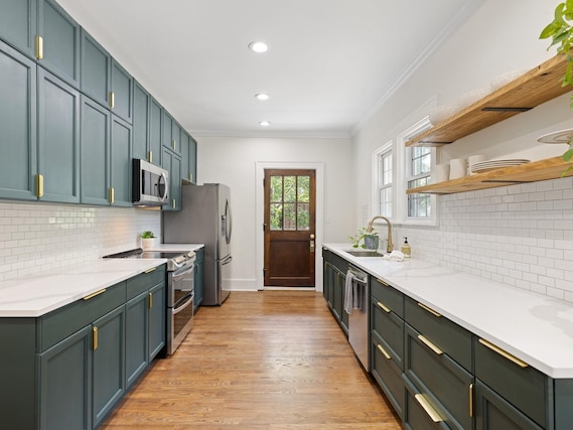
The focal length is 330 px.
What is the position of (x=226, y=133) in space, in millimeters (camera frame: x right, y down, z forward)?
(-1013, -1358, 5428)

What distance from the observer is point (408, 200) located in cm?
340

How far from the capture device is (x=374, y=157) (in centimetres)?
437

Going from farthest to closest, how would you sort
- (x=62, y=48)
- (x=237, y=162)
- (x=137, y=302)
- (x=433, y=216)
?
(x=237, y=162) → (x=433, y=216) → (x=137, y=302) → (x=62, y=48)

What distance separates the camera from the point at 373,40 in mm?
2676

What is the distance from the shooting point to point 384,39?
8.73 ft

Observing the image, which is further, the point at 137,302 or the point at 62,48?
the point at 137,302

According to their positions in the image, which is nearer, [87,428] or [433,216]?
[87,428]

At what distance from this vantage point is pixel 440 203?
8.66 feet

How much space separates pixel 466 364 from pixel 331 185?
442 cm

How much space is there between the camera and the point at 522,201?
5.94 ft

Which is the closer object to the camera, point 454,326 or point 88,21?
point 454,326

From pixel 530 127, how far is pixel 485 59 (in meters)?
0.63

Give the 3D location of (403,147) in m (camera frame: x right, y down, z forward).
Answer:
(1.21, -0.70, 3.46)

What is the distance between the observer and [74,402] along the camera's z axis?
61.6 inches

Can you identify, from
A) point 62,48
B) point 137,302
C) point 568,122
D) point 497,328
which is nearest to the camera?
point 497,328

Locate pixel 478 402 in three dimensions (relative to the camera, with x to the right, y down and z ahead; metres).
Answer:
(0.69, 0.67, 1.20)

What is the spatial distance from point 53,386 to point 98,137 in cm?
163

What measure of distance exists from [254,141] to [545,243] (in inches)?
177

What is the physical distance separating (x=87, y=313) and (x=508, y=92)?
2303mm

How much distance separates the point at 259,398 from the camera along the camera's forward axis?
2.28 meters

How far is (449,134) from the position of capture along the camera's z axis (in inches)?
89.3

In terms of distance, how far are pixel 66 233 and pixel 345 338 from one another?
273cm
